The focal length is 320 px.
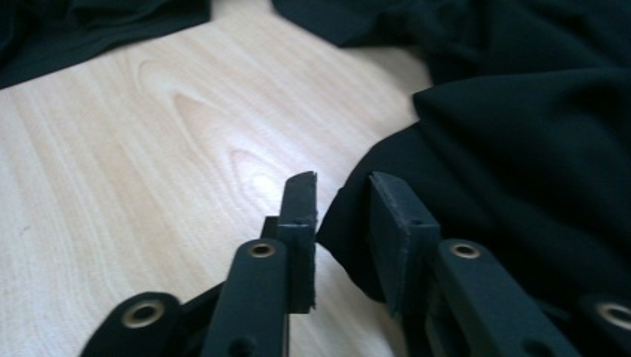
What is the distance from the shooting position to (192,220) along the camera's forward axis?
0.774ft

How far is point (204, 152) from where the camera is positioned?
0.268m

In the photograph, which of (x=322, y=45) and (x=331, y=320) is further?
(x=322, y=45)

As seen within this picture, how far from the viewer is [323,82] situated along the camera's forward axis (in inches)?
12.20

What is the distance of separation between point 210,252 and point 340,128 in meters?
0.144

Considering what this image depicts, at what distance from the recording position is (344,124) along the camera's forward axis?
0.282 meters

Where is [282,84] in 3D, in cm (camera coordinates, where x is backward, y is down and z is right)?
(-31.0, -9.0, -3.2)

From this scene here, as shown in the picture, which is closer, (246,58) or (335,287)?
(335,287)

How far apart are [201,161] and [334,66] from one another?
159 mm

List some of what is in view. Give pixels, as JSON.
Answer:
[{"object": "trousers", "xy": [520, 162]}, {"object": "table", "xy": [148, 149]}]

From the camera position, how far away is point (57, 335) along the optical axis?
0.650 ft

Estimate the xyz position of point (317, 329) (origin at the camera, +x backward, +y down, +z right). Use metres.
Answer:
(-0.193, 0.091, 0.002)

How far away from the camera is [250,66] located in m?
0.325

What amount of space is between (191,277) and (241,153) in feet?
0.338

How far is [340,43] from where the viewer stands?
0.340 m

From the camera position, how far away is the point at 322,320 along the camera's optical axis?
0.195 meters

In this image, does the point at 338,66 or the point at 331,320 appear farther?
the point at 338,66
